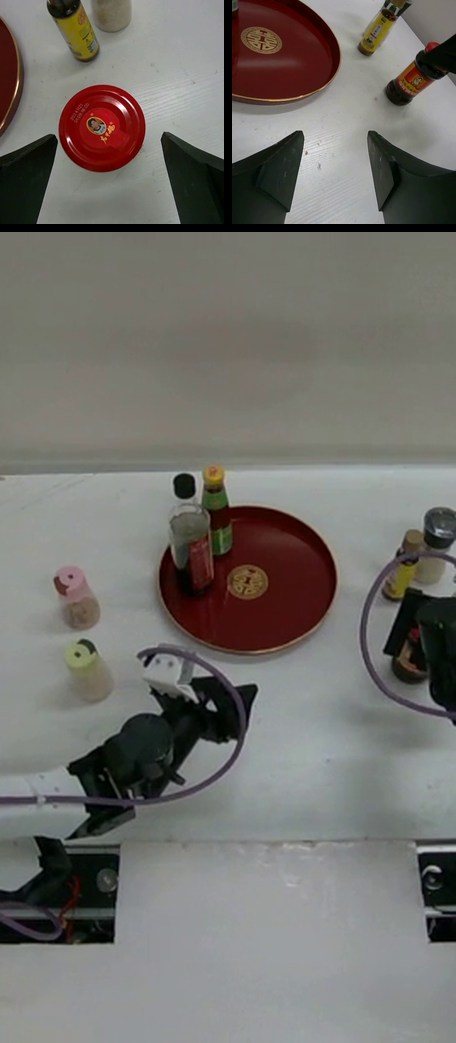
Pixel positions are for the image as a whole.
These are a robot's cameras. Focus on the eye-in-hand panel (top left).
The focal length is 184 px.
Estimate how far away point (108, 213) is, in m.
0.250
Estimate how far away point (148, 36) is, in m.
0.291
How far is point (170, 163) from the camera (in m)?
0.125
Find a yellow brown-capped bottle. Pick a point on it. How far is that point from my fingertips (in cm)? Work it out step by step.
Where the fingertips would meet: pixel (108, 137), depth ≈ 14.9 cm
Yellow brown-capped bottle: pixel (76, 30), depth ≈ 21.5 cm
Forward = object depth - fingertip depth = 21.5 - 14.9 = 6.6 cm
Right of the fingertips ≈ -4.0 cm
Down from the fingertips ≈ -11.8 cm
Total distance = sqrt(forward^2 + right^2 + down^2) = sqrt(6.6^2 + (-4.0)^2 + (-11.8)^2) = 14.1 cm
